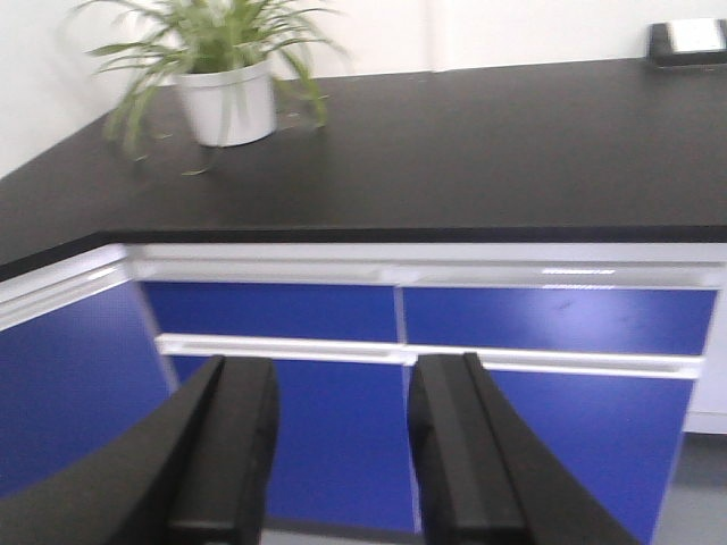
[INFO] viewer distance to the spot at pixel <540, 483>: 7.8 centimetres
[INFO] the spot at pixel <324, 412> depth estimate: 87.6 centimetres
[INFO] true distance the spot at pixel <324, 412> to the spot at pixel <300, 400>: 4.2 centimetres
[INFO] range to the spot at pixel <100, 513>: 6.6 centimetres
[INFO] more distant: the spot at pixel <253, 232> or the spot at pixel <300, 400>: The spot at pixel <300, 400>
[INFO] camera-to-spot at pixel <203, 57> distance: 94.8 centimetres
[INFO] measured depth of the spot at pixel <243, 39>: 95.9 centimetres
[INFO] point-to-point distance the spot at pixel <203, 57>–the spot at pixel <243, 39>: 7.3 centimetres
